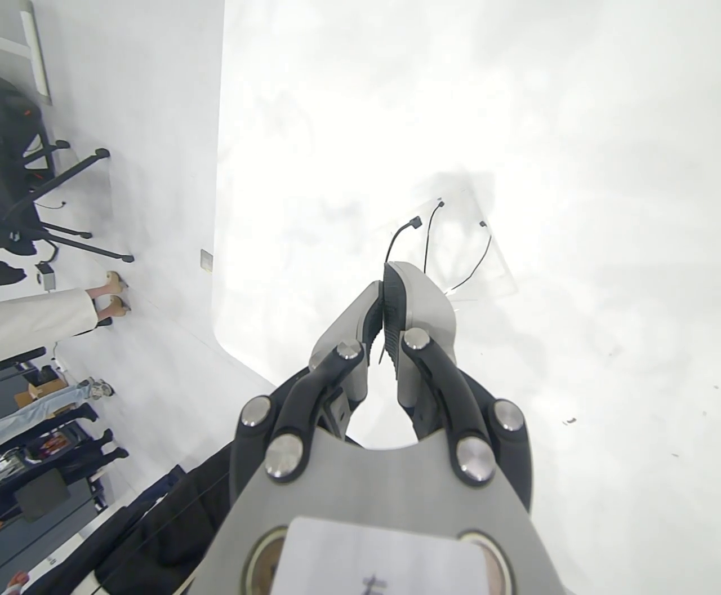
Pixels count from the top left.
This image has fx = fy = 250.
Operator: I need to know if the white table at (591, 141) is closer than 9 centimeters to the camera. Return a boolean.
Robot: False
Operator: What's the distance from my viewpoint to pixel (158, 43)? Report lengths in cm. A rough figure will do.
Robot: The camera is 110 centimeters from pixel (158, 43).
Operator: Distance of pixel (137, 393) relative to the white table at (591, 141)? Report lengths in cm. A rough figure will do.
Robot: 307 centimeters
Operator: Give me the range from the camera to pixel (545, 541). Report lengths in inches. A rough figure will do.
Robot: I'd say 11 inches.
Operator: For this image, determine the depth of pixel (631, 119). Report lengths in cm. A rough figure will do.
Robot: It's roughly 17 centimeters from the lens.
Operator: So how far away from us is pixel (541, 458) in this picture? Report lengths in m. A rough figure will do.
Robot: Roughly 0.26 meters from the viewpoint.
